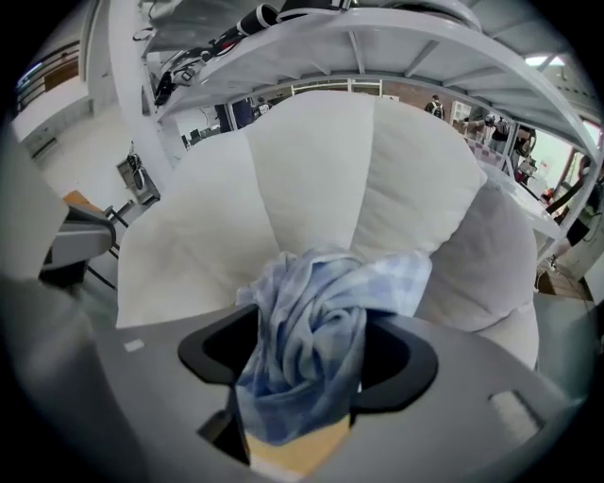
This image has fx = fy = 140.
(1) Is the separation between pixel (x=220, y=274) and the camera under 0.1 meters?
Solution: No.
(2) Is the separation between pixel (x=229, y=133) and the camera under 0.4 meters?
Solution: Yes.
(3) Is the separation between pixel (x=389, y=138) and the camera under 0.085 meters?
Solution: No.
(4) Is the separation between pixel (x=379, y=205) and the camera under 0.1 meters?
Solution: No.
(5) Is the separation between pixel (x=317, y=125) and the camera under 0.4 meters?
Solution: Yes.
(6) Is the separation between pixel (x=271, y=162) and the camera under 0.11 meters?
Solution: No.
